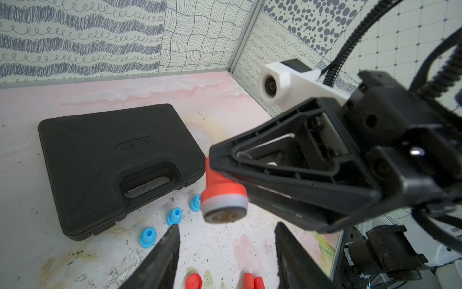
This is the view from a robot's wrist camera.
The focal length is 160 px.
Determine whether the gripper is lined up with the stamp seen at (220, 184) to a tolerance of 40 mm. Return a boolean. true
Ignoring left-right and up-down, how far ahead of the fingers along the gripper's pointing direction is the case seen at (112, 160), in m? Approximately 0.159 m.
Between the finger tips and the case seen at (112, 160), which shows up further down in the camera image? The finger tips are further down in the camera image.
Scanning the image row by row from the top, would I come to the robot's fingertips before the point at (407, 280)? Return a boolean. True.
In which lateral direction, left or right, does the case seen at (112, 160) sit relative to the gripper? Going by the photo, left.
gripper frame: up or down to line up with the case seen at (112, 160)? Move the gripper down.
